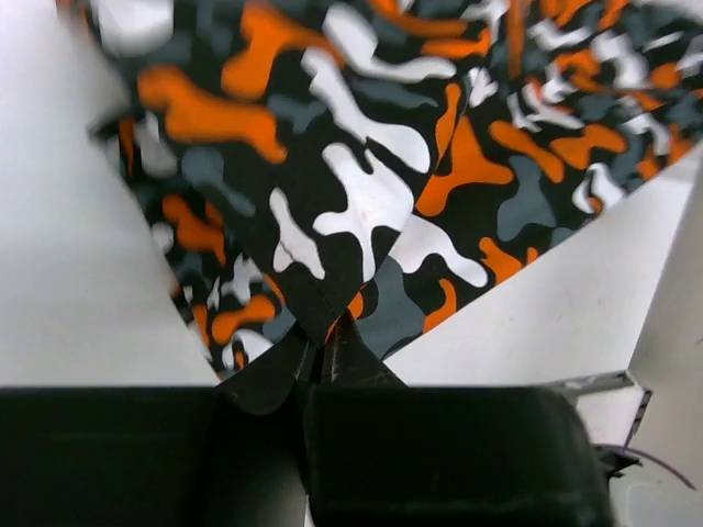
the point at column 676, row 357 z-depth - 28.9 inches
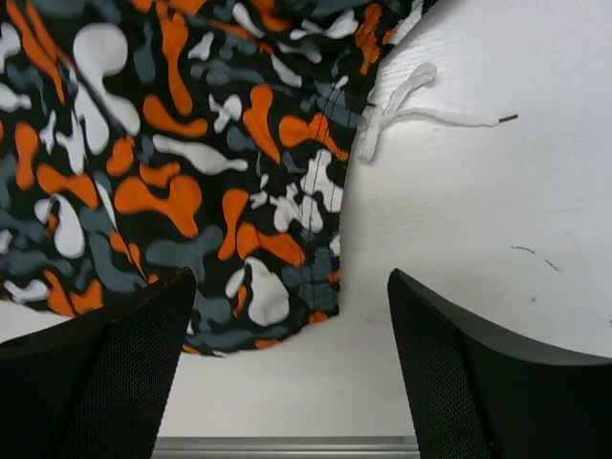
the point at column 452, row 369 z-depth - 3.4 inches
